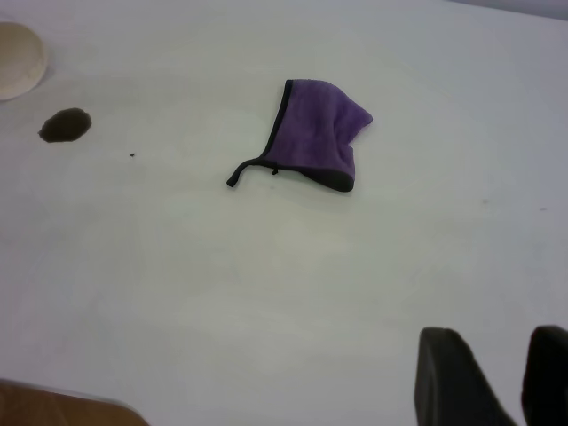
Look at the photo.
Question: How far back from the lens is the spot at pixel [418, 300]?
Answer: Around 50.3cm.

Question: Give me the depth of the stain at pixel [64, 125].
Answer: Around 58.1cm.

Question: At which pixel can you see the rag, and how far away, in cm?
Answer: [316, 133], 57.1cm

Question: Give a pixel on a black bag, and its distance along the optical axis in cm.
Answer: Not visible.

